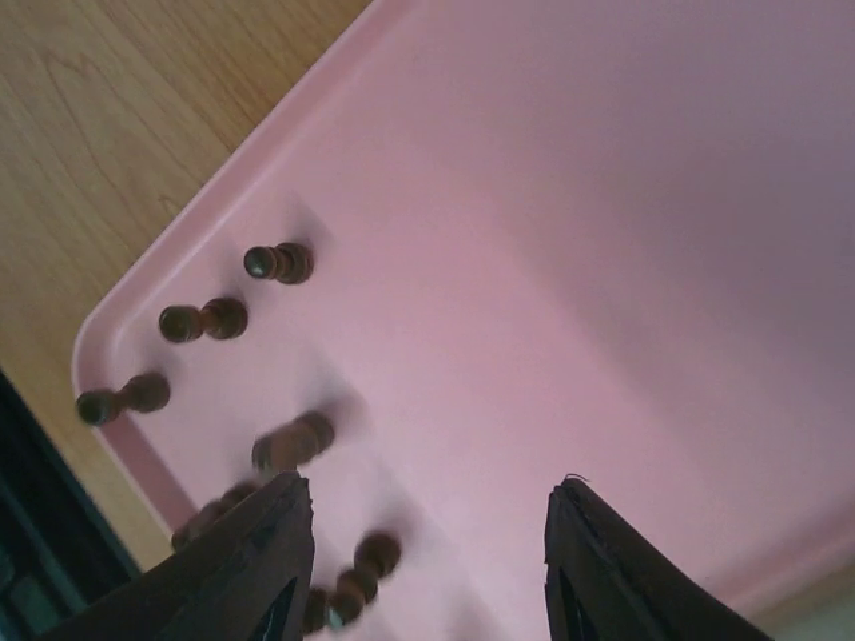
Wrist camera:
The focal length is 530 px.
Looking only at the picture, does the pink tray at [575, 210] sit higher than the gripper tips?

Yes.

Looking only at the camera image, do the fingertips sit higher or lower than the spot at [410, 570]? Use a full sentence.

In the camera image, the fingertips appear higher than the spot at [410, 570].

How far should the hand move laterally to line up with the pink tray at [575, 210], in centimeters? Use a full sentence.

The side-to-side move that centers the gripper on the pink tray at [575, 210] is 4.5 cm to the right.

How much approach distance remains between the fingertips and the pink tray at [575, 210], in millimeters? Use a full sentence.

The approach depth from the fingertips to the pink tray at [575, 210] is about 99 mm.

